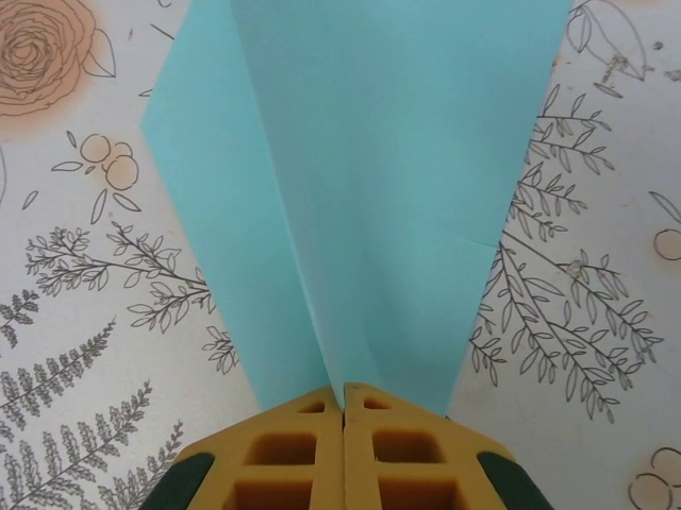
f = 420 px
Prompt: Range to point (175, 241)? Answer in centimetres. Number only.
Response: 10.8

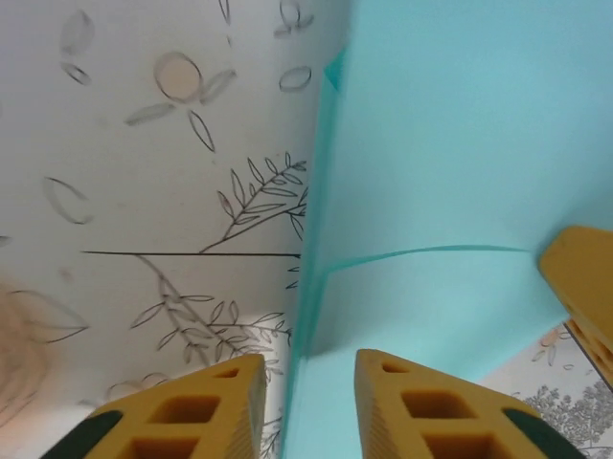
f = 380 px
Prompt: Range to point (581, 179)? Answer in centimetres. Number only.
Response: 12.3

